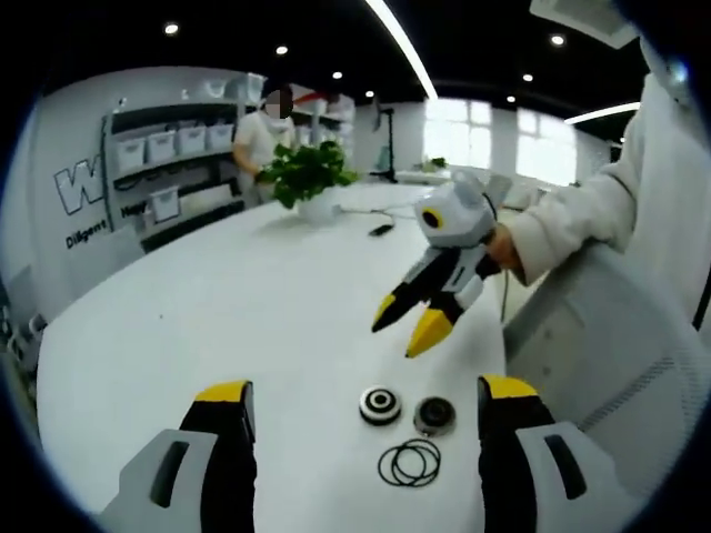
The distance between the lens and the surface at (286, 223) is 86.4 centimetres.
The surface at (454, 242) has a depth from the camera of 24.4 centimetres.
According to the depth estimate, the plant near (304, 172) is 73.4 centimetres from the camera.
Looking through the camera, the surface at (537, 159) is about 324.4 centimetres away.
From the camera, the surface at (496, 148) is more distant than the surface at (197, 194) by 170.9 centimetres.
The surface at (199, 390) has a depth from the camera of 22.2 centimetres.
